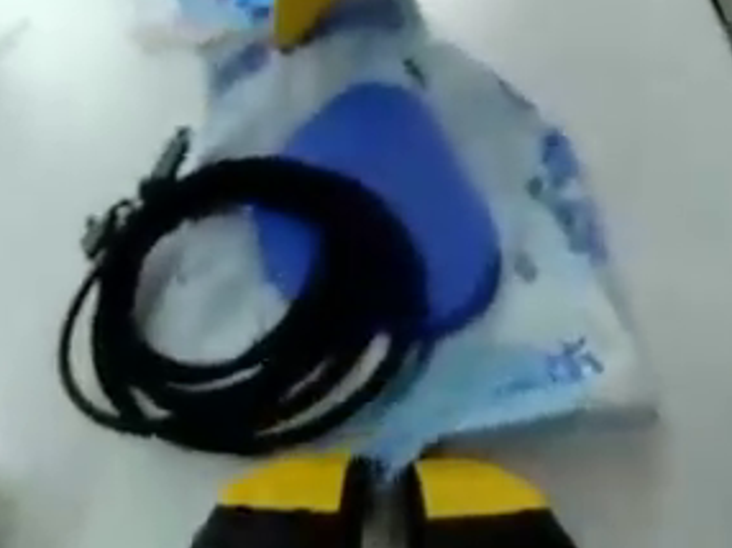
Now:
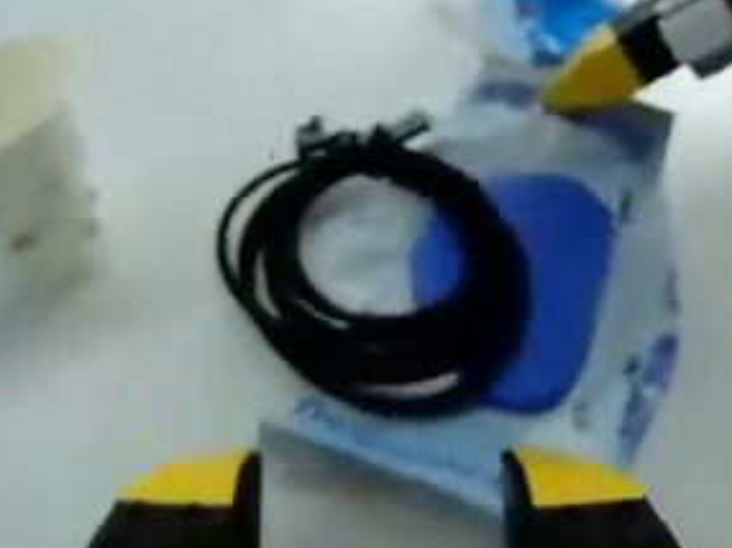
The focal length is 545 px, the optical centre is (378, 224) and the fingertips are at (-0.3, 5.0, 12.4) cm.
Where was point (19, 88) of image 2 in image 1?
out of view
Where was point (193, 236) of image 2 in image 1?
[55, 406]
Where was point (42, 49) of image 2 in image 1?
out of view
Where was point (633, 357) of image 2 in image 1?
[531, 178]
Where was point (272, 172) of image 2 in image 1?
[80, 296]
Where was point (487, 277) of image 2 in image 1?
[341, 227]
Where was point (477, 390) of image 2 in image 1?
[414, 334]
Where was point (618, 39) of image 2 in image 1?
out of view
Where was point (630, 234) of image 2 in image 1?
[438, 87]
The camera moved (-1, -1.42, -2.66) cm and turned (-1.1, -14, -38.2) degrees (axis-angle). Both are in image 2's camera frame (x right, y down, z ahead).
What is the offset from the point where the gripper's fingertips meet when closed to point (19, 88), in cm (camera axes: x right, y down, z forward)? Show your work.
In image 1: out of view, so can't triangulate
Depth ≈ 15.7 cm
Right of the camera ≈ -12.6 cm
Down from the camera ≈ -4.8 cm
From the fingertips = (right, down, depth) - fingertips = (-12.6, -4.8, 15.7) - (-0.3, 5.0, 12.4) = (-12.3, -9.8, 3.3) cm
Between the fingers? no
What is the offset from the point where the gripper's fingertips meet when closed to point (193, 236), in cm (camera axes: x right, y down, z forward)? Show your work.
In image 1: (55, 406)
Lens distortion: too large to triangulate
Depth ≈ 21.3 cm
Right of the camera ≈ -7.5 cm
Down from the camera ≈ 0.5 cm
From the fingertips = (right, down, depth) - fingertips = (-7.5, 0.5, 21.3) - (-0.3, 5.0, 12.4) = (-7.2, -4.5, 8.9) cm
Between the fingers? no
